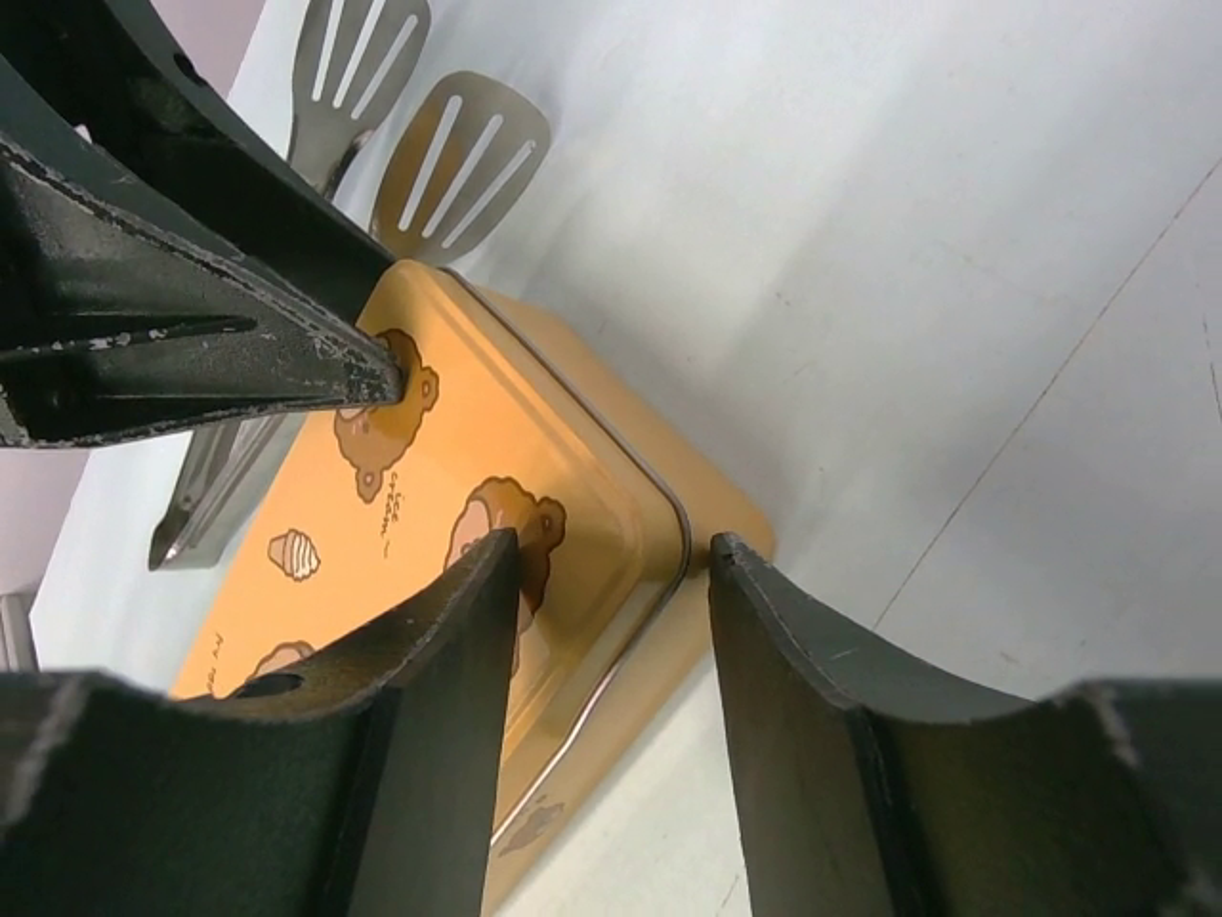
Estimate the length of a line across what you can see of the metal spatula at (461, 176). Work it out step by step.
Real size: about 4.0 cm
Endpoints: (402, 139), (510, 207)
Size in the image = sqrt((510 - 402)^2 + (207 - 139)^2) = 128 px
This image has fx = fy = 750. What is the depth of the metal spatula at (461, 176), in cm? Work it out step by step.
Depth = focal length * real size / size in the image = 750 * 4.0 / 128 = 23.4 cm
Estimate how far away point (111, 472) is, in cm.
46.6
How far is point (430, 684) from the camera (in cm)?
8.2
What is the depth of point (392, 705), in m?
0.069
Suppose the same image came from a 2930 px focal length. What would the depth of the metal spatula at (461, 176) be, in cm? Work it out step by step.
Depth = focal length * real size / size in the image = 2930 * 4.0 / 128 = 91.6 cm
